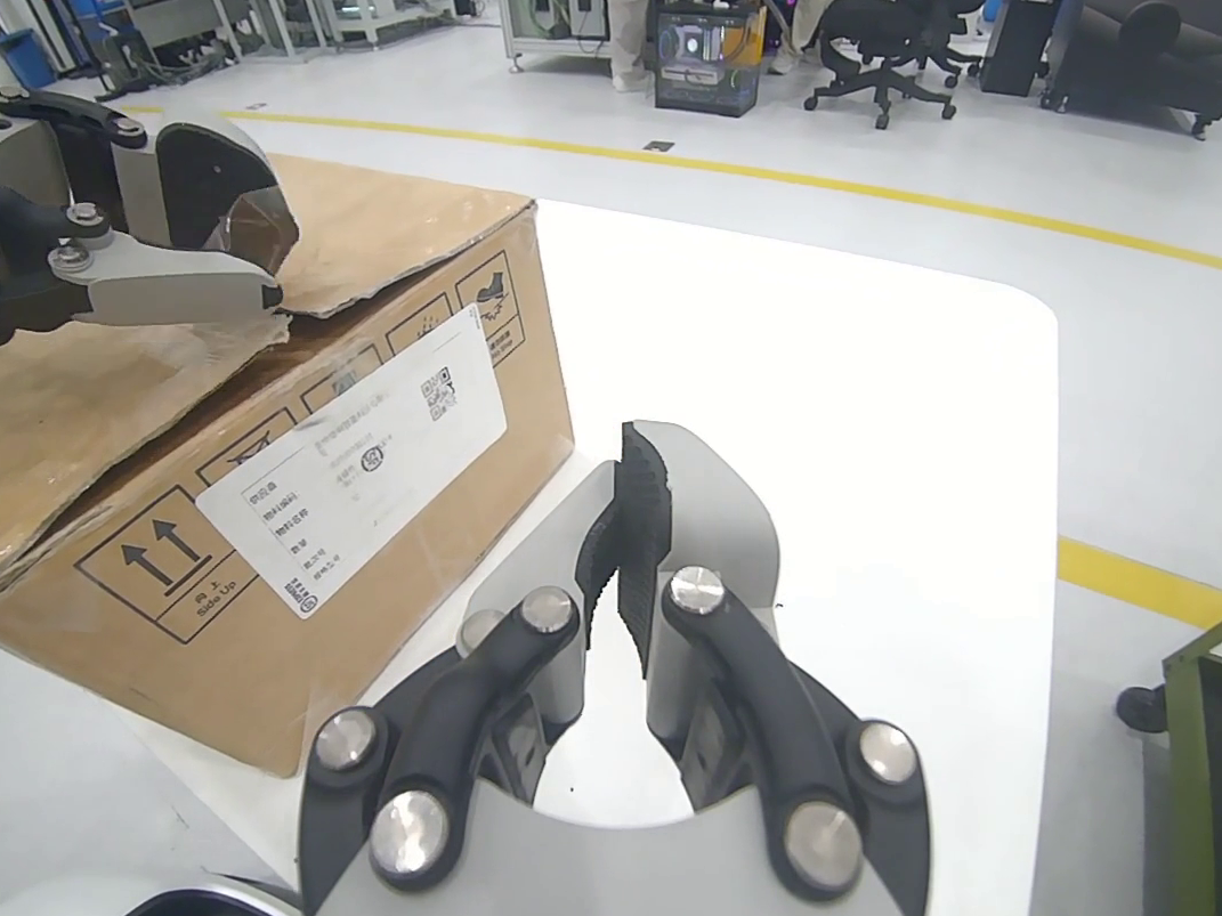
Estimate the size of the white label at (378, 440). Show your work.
Actual size ≈ 12.8 cm
Edge pixels: (248, 561), (485, 342)
Size in the image = √((485 − 248)² + (561 − 342)²) = 323 px
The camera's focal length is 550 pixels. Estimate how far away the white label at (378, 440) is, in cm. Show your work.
Depth = focal length × actual size / size in the image = 550 × 12.8 / 323 = 21.8 cm
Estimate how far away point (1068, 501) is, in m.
1.061
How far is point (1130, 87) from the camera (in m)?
2.393
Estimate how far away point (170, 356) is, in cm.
17.7
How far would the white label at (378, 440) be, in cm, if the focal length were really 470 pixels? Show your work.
Depth = focal length × actual size / size in the image = 470 × 12.8 / 323 = 18.6 cm
